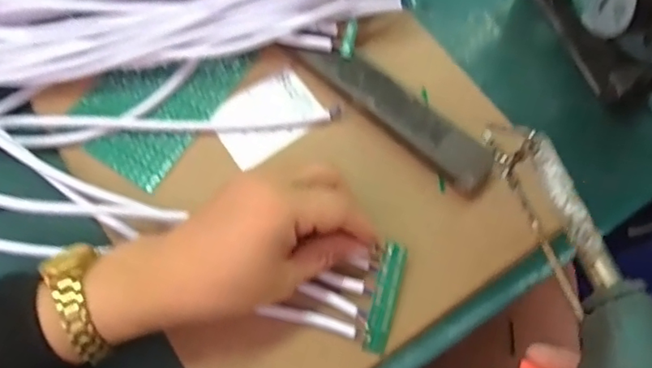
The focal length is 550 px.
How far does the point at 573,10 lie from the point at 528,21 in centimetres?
4.5

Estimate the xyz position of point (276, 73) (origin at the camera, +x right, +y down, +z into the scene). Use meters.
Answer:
(-0.035, -0.077, 0.384)

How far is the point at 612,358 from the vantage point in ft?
0.785

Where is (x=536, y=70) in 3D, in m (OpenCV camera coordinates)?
(0.158, -0.085, 0.413)

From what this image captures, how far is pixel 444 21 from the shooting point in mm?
435

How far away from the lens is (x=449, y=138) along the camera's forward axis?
0.348 m

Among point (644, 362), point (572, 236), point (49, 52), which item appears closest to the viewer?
point (644, 362)

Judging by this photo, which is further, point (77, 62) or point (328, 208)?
point (77, 62)

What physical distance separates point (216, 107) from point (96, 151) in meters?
0.084

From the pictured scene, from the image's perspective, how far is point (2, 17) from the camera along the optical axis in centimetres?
36.7

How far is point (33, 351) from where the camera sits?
0.308m

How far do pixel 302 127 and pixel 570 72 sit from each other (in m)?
0.203

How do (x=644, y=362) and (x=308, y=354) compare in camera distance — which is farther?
(x=308, y=354)

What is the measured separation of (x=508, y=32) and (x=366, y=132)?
6.02 inches

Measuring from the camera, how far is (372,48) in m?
0.395

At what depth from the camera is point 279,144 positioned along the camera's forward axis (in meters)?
0.370

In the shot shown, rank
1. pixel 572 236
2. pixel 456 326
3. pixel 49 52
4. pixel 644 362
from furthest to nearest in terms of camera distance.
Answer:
1. pixel 49 52
2. pixel 456 326
3. pixel 572 236
4. pixel 644 362

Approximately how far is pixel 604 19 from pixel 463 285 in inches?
7.57

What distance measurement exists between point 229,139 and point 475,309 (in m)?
0.189

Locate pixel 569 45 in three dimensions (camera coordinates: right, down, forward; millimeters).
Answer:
(181, -103, 407)

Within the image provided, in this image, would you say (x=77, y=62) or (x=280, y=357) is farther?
(x=77, y=62)

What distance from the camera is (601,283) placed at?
25.3 centimetres

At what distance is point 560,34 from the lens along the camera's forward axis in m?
0.414
